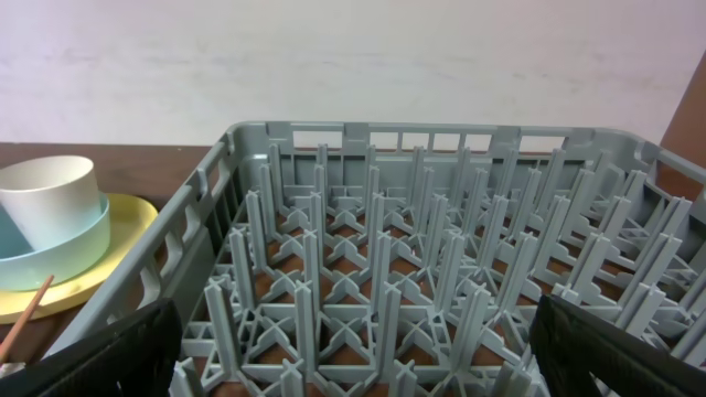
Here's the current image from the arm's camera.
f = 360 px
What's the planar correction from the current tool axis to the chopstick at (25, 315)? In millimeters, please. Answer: The in-plane displacement from the gripper axis to the chopstick at (25, 315) amounts to 240 mm left and 118 mm down.
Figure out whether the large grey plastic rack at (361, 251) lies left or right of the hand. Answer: For the large grey plastic rack at (361, 251), it's right.
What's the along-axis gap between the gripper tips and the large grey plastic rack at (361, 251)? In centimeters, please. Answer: 24.2 cm ahead.
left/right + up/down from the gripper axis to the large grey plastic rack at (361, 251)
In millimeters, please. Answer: To line the gripper up with the large grey plastic rack at (361, 251) in its own frame, it should move 10 mm right and 134 mm down.
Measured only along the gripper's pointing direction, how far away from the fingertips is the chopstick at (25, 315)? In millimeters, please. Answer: I'd say 129 mm.
